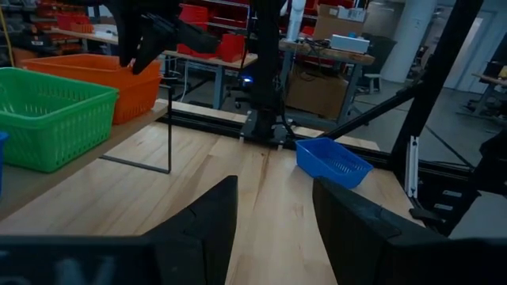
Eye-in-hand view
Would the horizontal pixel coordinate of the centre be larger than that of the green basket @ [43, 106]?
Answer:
Yes.
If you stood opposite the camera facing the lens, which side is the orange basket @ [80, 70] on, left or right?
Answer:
Right.
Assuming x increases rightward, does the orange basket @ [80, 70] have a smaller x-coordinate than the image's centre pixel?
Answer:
Yes.
